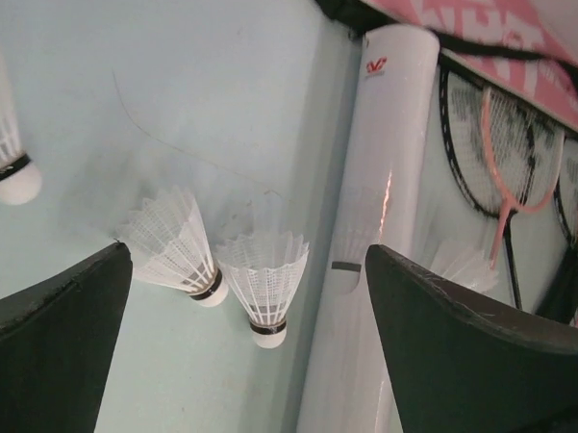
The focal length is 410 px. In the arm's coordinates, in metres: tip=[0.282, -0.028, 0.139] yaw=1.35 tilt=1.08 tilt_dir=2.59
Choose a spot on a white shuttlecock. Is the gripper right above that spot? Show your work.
White shuttlecock: at (263, 259)
Going straight down, the gripper lands at: (146, 249)
Error right in the picture ~ 0.077 m
Error up in the picture ~ -0.007 m
Picture right, in the arm's axes = (cos(yaw), sin(yaw)) = (cos(1.35), sin(1.35)) = (0.219, 0.976)
Picture up, in the arm's axes = (-sin(yaw), cos(yaw)) = (-0.976, 0.219)
Move = error right * picture right + error up * picture up = 0.077 * (0.219, 0.976) + (-0.007) * (-0.976, 0.219) = (0.024, 0.074) m
Goal = tip + move = (0.282, -0.028) + (0.024, 0.074) = (0.306, 0.046) m
Length of the move = sqrt(0.024**2 + 0.074**2) = 0.078 m
Lined up (within 0.02 m)? 0.078 >= 0.02, so no
